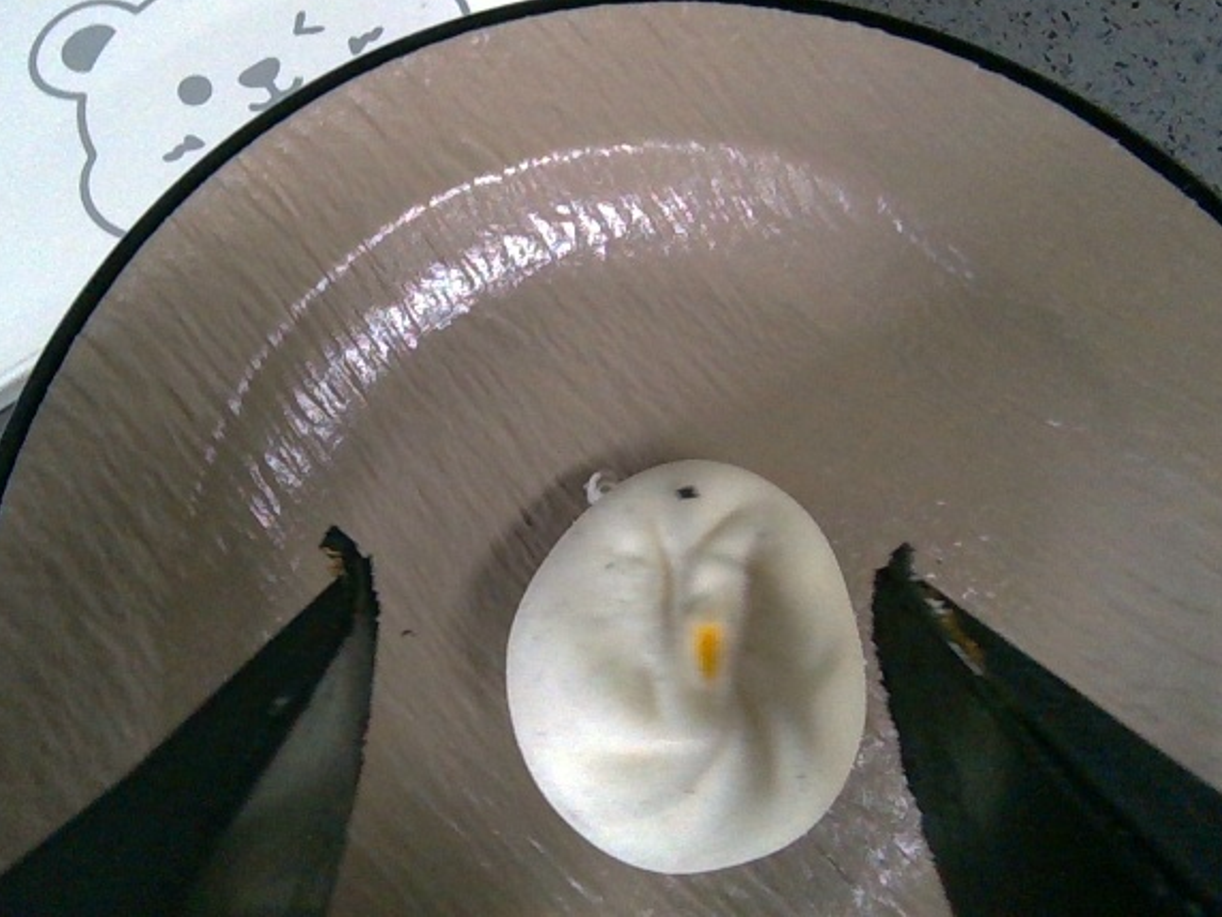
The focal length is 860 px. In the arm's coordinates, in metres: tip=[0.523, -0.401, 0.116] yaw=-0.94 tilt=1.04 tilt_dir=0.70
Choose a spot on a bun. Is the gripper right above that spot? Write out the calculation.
Bun: pixel (688, 667)
Going straight down, the gripper lands at: (618, 646)
Error right in the picture ≈ 0.009 m
Error up in the picture ≈ -0.003 m
Picture right, in the arm's axes = (cos(yaw), sin(yaw)) = (cos(-0.94), sin(-0.94)) = (0.590, -0.808)
Picture up, in the arm's axes = (-sin(yaw), cos(yaw)) = (0.808, 0.590)
Move = error right × picture right + error up × picture up = 0.009 × (0.590, -0.808) + (-0.003) × (0.808, 0.590) = (0.003, -0.009) m
Target = tip + move = (0.523, -0.401) + (0.003, -0.009) = (0.526, -0.410) m
Distance to move = √(0.003² + (-0.009)²) = 0.009 m
Lined up (within 0.02 m)? 0.009 < 0.02, so yes
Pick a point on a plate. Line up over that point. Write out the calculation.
Plate: pixel (712, 255)
Going straight down, the gripper lands at: (618, 646)
Error right in the picture ≈ 0.021 m
Error up in the picture ≈ 0.080 m
Picture right, in the arm's axes = (cos(yaw), sin(yaw)) = (cos(-0.94), sin(-0.94)) = (0.590, -0.808)
Picture up, in the arm's axes = (-sin(yaw), cos(yaw)) = (0.808, 0.590)
Move = error right × picture right + error up × picture up = 0.021 × (0.590, -0.808) + 0.080 × (0.808, 0.590) = (0.077, 0.030) m
Target = tip + move = (0.523, -0.401) + (0.077, 0.030) = (0.600, -0.371) m
Distance to move = √(0.077² + 0.030²) = 0.083 m
Already lined up (within 0.02 m)? 0.083 ≥ 0.02, so no
